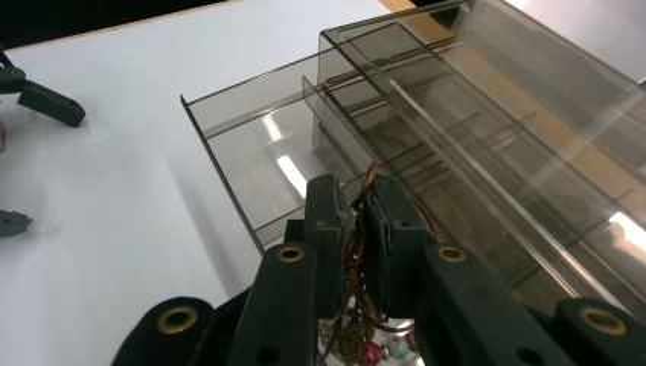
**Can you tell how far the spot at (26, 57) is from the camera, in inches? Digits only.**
12.4

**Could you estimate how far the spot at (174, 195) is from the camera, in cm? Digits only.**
24.0

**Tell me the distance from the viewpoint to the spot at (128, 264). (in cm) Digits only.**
21.1

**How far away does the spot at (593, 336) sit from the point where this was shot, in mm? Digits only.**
52

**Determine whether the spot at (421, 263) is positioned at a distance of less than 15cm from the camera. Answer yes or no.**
yes

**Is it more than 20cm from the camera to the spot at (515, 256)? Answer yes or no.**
no

